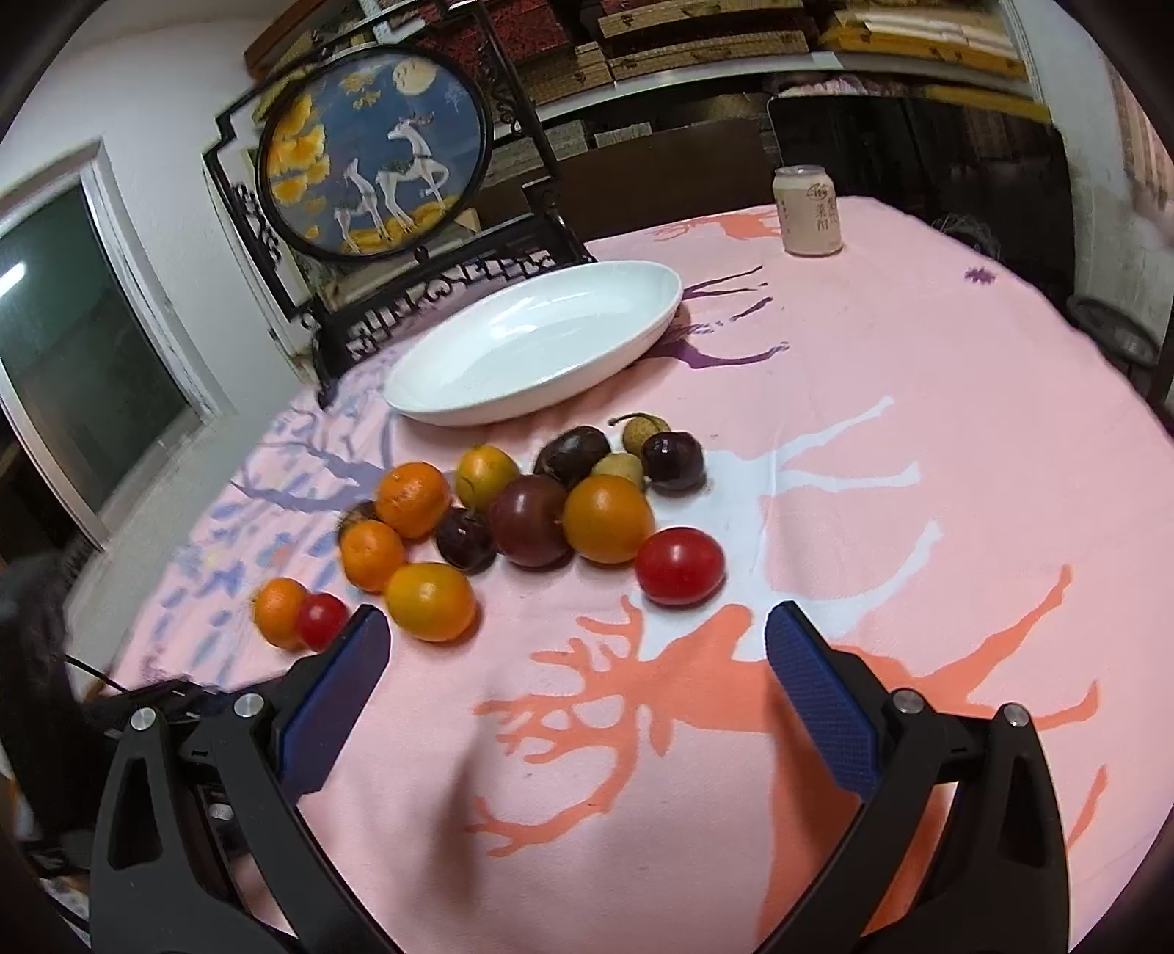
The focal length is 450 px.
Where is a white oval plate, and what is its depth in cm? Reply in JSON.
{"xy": [544, 339], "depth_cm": 38.6}
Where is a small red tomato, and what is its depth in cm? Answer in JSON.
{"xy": [679, 561], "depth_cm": 15.4}
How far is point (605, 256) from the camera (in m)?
0.55
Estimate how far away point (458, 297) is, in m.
0.56
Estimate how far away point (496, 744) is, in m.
0.14
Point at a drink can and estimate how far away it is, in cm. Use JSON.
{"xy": [805, 194], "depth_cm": 32.5}
